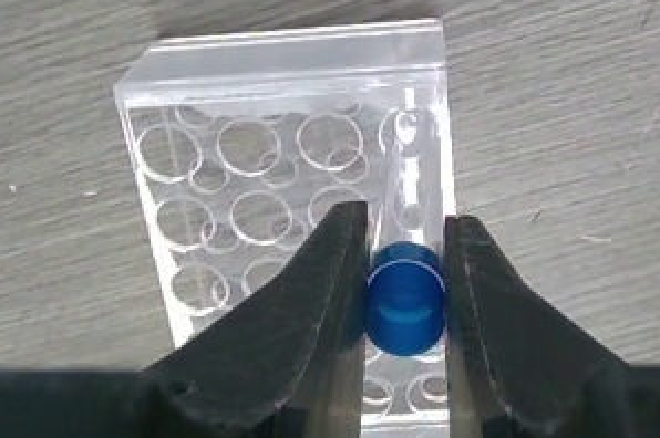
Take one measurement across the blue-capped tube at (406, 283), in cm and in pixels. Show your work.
Actual span ≈ 1.8 cm
Edges: (406, 242), (406, 357)
Span in the image = 357 - 242 = 115 px
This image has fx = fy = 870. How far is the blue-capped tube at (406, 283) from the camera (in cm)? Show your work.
Distance = focal length * actual span / span in the image = 870 * 1.8 / 115 = 13.6 cm
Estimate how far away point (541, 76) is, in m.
0.229
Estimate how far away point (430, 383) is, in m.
0.252
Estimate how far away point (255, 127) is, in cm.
21.4
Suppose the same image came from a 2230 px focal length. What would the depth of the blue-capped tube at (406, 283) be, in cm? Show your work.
Distance = focal length * actual span / span in the image = 2230 * 1.8 / 115 = 34.9 cm
